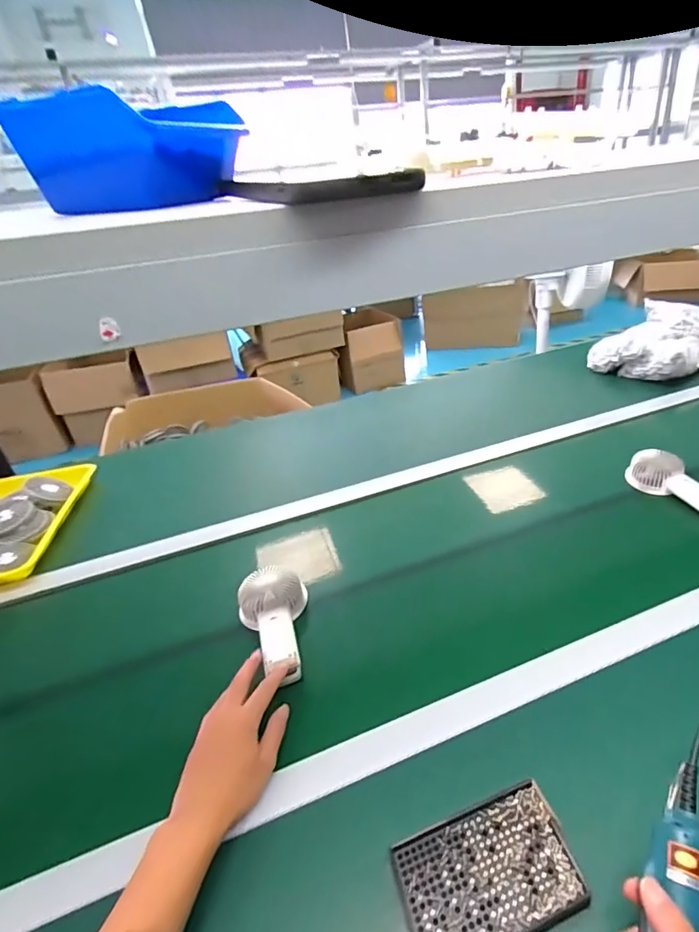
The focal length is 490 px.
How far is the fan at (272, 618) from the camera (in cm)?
63.5
